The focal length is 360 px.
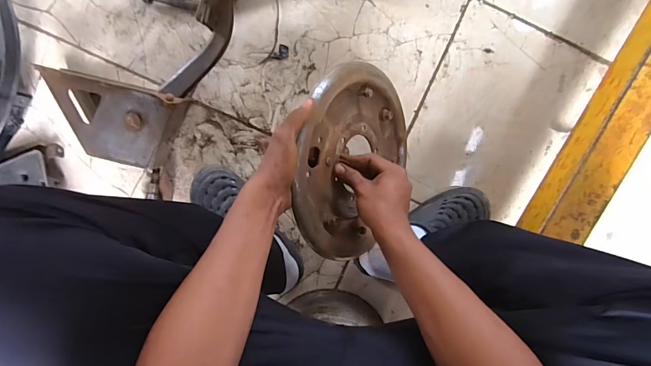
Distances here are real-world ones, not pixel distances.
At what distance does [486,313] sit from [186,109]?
0.600m

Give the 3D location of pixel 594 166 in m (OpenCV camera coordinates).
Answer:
(0.402, -0.025, 0.542)

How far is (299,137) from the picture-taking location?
1.484ft

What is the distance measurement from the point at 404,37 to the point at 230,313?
22.54 inches

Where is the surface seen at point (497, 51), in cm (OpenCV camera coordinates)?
(32.8, -25.0, 68.9)

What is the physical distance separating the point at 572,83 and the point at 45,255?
2.803 ft

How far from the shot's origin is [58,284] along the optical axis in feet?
1.038

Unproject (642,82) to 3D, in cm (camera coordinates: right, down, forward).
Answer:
(46.7, -14.8, 53.4)

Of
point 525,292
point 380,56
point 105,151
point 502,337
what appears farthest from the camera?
point 380,56

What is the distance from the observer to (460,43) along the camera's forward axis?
0.688 metres

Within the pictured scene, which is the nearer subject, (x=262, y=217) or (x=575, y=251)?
(x=262, y=217)

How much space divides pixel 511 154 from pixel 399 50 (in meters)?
0.296

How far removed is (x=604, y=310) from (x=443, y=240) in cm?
23.0

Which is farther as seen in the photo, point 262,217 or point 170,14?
point 170,14

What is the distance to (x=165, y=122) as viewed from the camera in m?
0.622

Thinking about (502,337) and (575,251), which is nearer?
(502,337)

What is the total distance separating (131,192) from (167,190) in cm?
6.8

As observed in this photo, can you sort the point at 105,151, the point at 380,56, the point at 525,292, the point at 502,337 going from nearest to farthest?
1. the point at 502,337
2. the point at 525,292
3. the point at 105,151
4. the point at 380,56

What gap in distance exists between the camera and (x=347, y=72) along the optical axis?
0.509 m

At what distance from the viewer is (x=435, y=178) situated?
0.697 metres

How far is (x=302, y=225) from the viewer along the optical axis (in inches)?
19.12

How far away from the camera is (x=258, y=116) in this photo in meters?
0.690

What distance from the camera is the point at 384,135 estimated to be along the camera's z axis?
24.98 inches
